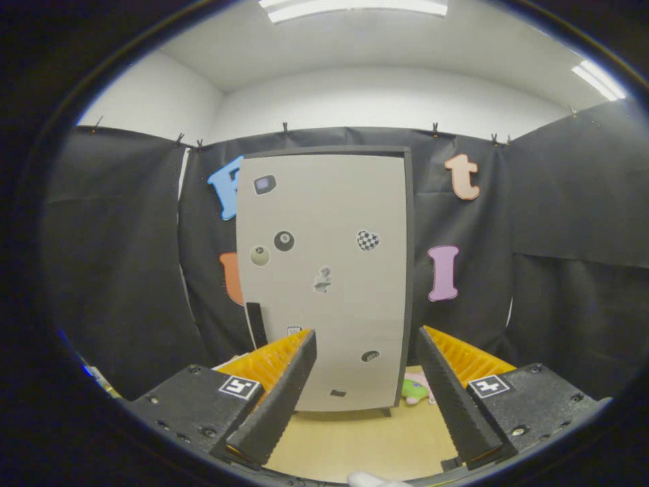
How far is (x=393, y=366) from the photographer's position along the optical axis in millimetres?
426

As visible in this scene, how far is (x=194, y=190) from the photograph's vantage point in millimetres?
1026

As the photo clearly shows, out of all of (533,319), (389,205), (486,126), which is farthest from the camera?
(486,126)

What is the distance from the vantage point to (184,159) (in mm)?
995

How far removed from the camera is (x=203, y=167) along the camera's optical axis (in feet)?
3.43

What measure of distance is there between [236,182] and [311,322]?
91.1 cm

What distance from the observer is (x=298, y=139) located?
0.98 meters

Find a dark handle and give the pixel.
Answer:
(256, 323)

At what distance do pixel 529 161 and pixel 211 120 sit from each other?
186.5 centimetres

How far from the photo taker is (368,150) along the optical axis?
0.40 m

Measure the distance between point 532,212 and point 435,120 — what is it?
73.4cm

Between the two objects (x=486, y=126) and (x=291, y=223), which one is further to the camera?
(x=486, y=126)

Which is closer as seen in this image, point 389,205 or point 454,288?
point 389,205

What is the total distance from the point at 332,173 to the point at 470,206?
0.78m

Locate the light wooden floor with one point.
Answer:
[354, 440]

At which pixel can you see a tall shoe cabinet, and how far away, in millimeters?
[326, 270], 421 millimeters

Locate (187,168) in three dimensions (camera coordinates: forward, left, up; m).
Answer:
(1.019, 0.801, 0.485)

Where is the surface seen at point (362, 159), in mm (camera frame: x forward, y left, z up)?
(413, -70, 194)

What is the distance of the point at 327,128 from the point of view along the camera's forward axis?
0.96 meters

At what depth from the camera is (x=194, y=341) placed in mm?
965
